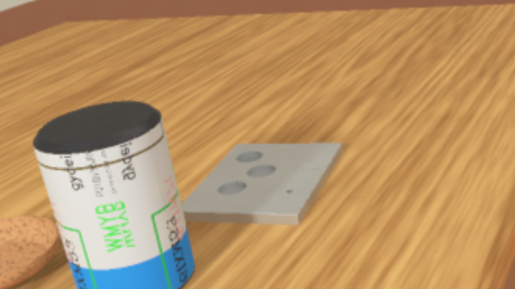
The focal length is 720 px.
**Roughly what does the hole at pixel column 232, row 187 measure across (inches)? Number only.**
0.9

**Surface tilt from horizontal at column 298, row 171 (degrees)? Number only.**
0

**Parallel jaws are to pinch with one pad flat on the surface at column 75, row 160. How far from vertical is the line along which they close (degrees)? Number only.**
88

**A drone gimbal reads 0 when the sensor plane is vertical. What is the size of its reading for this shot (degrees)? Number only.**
21

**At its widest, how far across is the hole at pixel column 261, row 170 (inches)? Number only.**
0.9

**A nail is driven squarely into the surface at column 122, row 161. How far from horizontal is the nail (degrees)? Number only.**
0

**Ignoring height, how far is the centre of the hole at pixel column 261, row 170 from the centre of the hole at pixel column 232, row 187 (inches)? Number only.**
1.3

